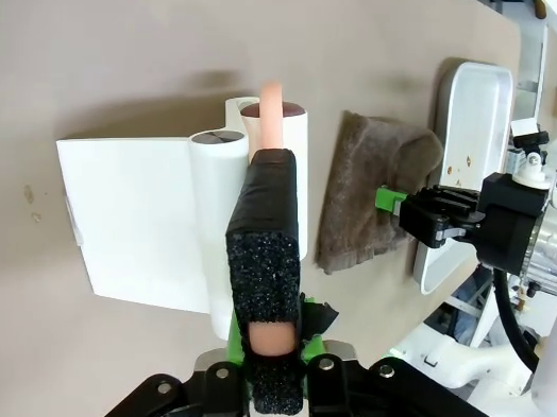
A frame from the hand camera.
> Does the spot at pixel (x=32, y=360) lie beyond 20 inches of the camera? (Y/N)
N
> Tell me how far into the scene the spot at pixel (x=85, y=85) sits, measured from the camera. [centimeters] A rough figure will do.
About 19 centimeters
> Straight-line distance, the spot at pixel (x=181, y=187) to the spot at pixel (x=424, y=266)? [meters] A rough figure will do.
About 0.46 meters
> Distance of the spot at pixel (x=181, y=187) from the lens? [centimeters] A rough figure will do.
About 18 centimeters
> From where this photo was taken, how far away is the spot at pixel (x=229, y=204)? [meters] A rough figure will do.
About 0.16 meters
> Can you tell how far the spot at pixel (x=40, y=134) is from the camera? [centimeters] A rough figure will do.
About 18 centimeters
